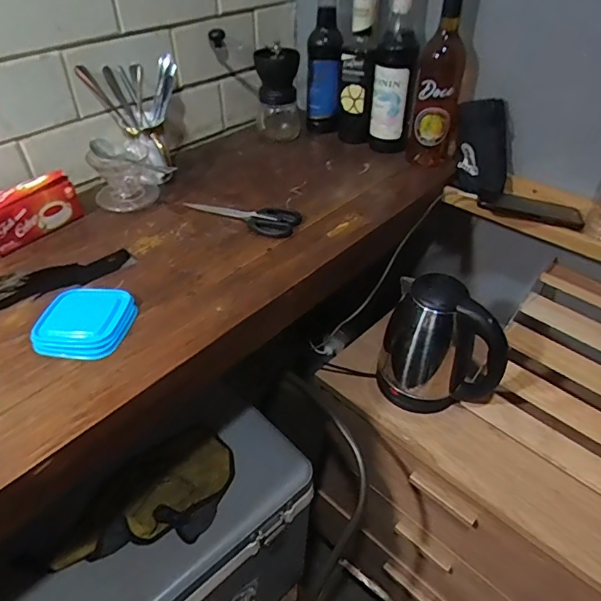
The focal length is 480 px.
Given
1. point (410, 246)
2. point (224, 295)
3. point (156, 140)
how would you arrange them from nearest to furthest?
point (224, 295) → point (156, 140) → point (410, 246)

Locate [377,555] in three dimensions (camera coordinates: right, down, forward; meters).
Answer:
(0.175, 0.581, 1.092)

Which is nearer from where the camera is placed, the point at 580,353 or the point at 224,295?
the point at 224,295

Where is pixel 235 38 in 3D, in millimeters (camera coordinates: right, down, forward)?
(-121, -488, 892)

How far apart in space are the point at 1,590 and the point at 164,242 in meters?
0.48

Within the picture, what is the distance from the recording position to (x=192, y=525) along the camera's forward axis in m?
0.65

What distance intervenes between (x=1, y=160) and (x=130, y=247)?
234 millimetres

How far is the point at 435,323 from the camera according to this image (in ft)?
2.46

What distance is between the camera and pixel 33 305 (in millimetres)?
587

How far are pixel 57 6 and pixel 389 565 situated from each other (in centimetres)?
121.1

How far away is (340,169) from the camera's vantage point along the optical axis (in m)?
0.87

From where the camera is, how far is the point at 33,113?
71.0cm

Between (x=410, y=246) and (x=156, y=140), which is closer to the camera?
(x=156, y=140)

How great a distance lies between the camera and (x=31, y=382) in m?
0.50

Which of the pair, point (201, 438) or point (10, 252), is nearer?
point (10, 252)

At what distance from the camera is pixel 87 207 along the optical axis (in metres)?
0.74

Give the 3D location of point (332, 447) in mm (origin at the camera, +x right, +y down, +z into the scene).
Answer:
(68, 306, 1002)

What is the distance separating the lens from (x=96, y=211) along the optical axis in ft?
2.46

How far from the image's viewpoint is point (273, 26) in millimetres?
966

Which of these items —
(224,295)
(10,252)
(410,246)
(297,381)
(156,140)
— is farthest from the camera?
(410,246)

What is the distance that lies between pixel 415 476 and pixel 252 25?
0.89 m

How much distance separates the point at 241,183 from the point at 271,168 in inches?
3.32

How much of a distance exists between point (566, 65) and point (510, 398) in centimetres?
54.4
